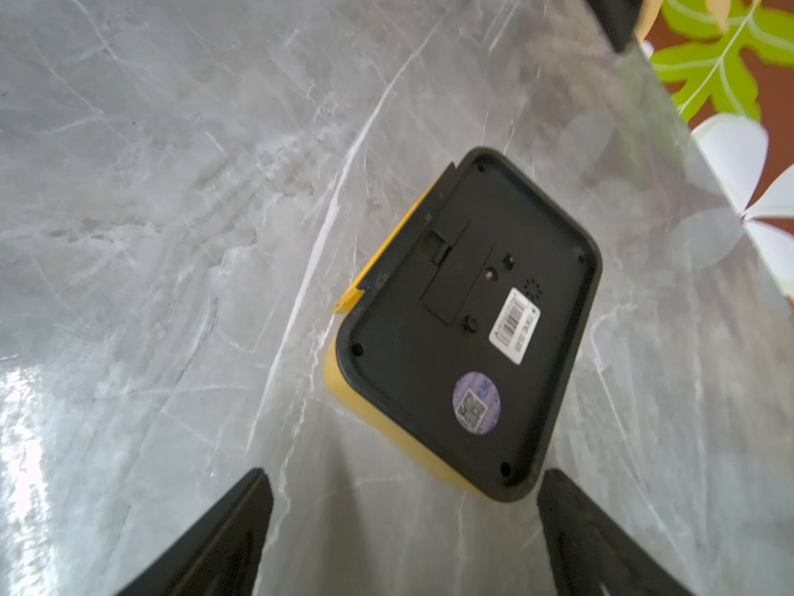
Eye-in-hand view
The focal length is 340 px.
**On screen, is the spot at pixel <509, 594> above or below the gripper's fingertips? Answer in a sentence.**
In the shot, the spot at pixel <509, 594> is below the gripper's fingertips.

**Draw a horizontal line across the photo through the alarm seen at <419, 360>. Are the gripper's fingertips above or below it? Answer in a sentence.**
The gripper's fingertips appear below the alarm seen at <419, 360> in the photo.

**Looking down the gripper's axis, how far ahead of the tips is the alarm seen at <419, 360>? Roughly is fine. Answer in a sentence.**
Along where the gripper points, the separation between its tips and the alarm seen at <419, 360> is 5 cm.

